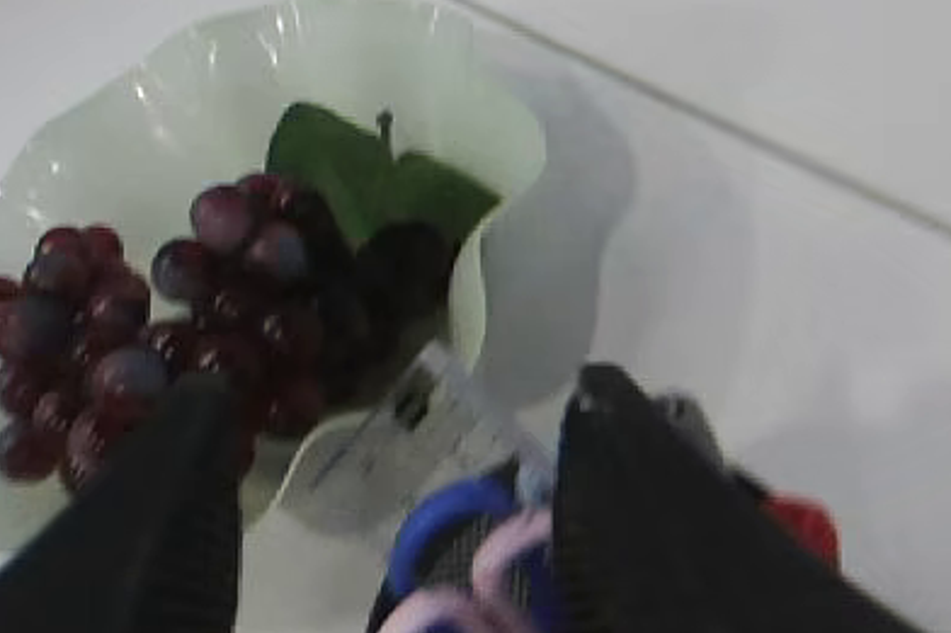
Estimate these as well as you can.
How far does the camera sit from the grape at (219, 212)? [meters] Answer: Looks like 0.322 meters.
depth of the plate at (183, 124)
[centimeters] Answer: Estimated at 46.0 centimeters.
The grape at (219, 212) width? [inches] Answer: 0.7 inches or so.
